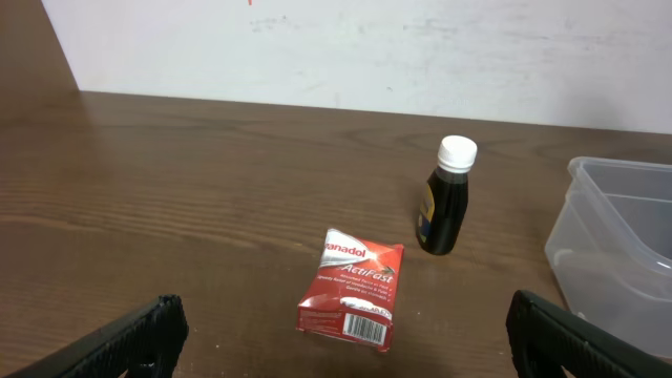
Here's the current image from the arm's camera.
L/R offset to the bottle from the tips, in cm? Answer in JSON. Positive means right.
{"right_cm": 9}
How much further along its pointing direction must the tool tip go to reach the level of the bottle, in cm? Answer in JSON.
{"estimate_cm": 19}
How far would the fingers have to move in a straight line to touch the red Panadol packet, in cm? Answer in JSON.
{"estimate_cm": 15}
